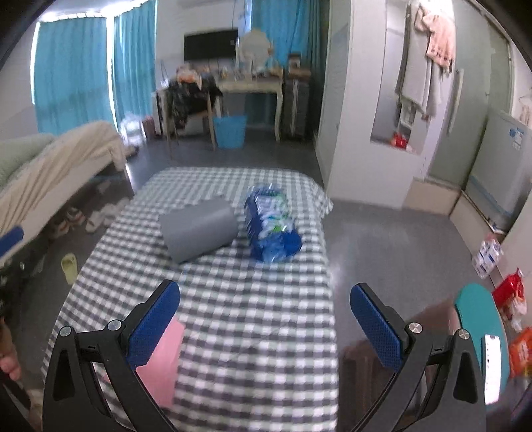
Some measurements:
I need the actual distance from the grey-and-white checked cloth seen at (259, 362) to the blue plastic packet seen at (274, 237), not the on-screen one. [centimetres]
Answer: 14
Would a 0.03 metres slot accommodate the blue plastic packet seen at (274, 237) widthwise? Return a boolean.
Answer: False
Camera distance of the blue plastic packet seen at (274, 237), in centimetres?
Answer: 24
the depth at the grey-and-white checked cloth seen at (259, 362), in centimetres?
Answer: 18
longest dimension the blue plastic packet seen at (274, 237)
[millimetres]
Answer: 114
